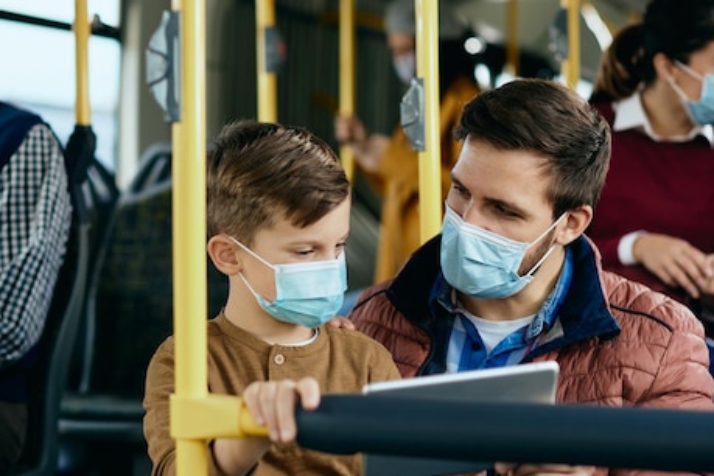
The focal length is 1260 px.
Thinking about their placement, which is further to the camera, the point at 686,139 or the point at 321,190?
the point at 686,139

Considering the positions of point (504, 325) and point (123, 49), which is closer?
point (504, 325)

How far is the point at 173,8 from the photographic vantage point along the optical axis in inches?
60.5

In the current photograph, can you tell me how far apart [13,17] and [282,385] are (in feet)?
8.43

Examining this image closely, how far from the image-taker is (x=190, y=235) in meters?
1.50

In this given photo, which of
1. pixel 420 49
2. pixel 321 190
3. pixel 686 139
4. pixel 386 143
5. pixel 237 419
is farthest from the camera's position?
pixel 386 143

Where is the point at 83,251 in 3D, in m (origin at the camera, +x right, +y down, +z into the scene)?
(-0.64, 0.03, 2.98)

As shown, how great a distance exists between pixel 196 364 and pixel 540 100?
719mm

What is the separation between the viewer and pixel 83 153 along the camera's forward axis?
301 centimetres

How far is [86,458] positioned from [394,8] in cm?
246

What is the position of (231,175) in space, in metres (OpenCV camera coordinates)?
(-0.19, -0.09, 1.86)

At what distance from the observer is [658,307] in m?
1.93

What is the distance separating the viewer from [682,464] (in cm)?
129

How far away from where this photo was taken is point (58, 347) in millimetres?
2977

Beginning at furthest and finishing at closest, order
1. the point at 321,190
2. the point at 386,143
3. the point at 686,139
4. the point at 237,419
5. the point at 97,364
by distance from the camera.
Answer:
the point at 386,143 > the point at 97,364 > the point at 686,139 > the point at 321,190 > the point at 237,419

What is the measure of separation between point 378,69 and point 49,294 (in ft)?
19.9

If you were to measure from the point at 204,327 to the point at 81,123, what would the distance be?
5.38ft

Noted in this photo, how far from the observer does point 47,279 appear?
9.50 ft

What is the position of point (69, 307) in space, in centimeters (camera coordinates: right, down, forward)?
(-68, 16, 298)

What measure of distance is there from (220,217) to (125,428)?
206 cm

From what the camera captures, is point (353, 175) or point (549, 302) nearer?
point (549, 302)

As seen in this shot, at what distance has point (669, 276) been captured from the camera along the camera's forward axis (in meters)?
2.59

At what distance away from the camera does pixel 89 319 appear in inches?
167
